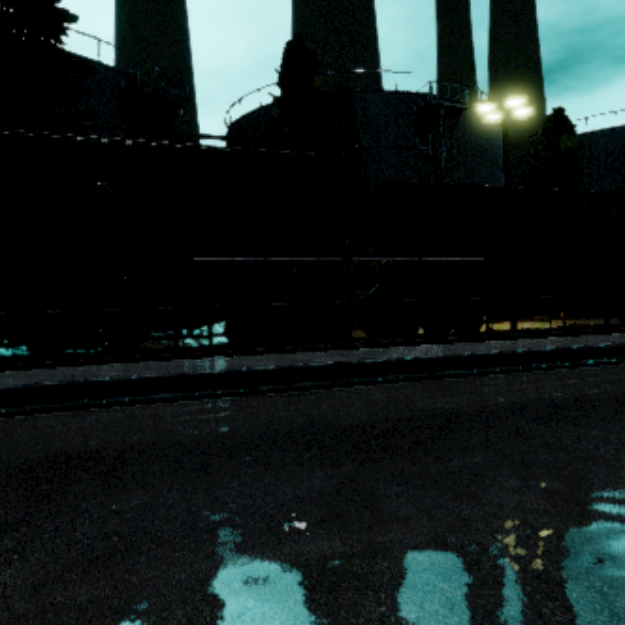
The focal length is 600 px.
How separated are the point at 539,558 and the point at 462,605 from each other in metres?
0.39

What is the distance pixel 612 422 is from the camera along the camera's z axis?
3891 mm

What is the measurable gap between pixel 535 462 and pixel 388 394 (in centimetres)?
359

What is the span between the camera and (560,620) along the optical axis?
138 centimetres

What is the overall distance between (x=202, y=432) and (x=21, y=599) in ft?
9.59

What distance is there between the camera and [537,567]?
1.69 m

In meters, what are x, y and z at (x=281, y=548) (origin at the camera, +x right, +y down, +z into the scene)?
(-0.09, 0.82, 2.08)

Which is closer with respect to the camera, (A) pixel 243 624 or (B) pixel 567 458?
(A) pixel 243 624

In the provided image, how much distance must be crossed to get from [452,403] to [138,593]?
158 inches

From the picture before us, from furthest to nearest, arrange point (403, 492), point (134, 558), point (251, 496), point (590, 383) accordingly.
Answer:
point (590, 383)
point (251, 496)
point (403, 492)
point (134, 558)

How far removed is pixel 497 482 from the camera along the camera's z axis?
2.64m

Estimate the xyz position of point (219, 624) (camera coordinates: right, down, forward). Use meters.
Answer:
(-0.23, 0.81, 1.58)

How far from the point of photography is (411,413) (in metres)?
5.02

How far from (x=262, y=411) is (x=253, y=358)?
575cm

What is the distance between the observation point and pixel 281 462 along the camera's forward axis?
3483mm

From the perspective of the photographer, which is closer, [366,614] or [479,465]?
[366,614]

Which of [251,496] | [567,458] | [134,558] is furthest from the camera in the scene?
[567,458]

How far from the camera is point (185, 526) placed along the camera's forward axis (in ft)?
8.03

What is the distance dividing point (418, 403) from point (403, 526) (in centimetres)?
348

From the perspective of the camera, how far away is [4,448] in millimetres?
4730

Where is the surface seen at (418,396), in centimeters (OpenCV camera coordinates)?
(114, 90, 619)

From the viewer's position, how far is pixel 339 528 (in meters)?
2.24

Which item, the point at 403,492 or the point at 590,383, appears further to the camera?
the point at 590,383
